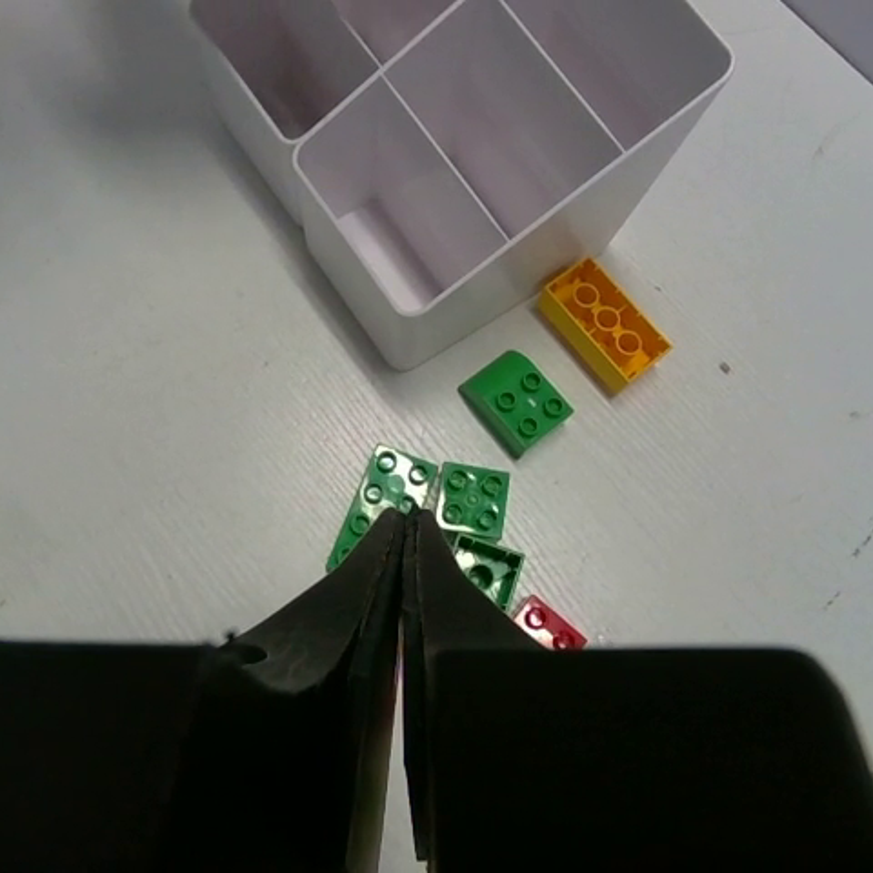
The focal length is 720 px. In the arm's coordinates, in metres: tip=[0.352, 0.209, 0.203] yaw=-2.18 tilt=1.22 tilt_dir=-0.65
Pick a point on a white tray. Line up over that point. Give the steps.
White tray: at (479, 137)
Where the gripper would land: (381, 615)
Error right in the picture ≈ 0.039 m
Error up in the picture ≈ 0.225 m
Picture right, in the arm's axes = (cos(yaw), sin(yaw)) = (cos(-2.18), sin(-2.18)) = (-0.572, -0.820)
Picture up, in the arm's axes = (-sin(yaw), cos(yaw)) = (0.820, -0.572)
Move = error right * picture right + error up * picture up = 0.039 * (-0.572, -0.820) + 0.225 * (0.820, -0.572) = (0.162, -0.161) m
Goal = tip + move = (0.352, 0.209) + (0.162, -0.161) = (0.514, 0.048) m
Length of the move = sqrt(0.162^2 + (-0.161)^2) = 0.228 m
Lined up to begin with (within 0.02 m)? 0.228 >= 0.02, so no
